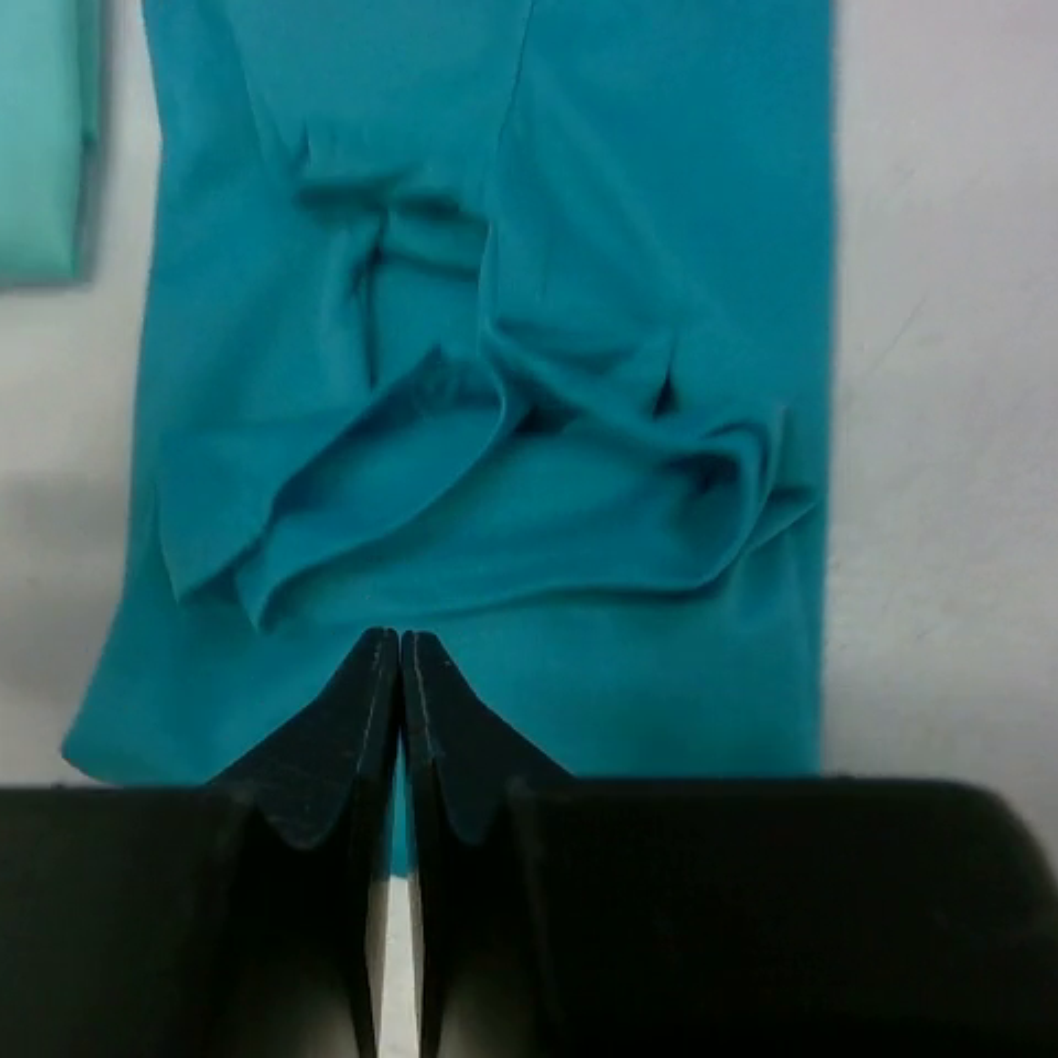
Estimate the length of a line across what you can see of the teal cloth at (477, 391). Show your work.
Real size: about 21.9 cm
Edge pixels: (139, 391), (827, 391)
Size in the image = 827 - 139 = 688 px
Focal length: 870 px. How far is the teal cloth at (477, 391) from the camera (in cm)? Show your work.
Depth = focal length * real size / size in the image = 870 * 21.9 / 688 = 27.7 cm
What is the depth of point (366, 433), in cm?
26.2
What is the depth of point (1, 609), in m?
0.320
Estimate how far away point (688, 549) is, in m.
0.229
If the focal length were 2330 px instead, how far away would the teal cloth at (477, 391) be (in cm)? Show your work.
Depth = focal length * real size / size in the image = 2330 * 21.9 / 688 = 74.2 cm
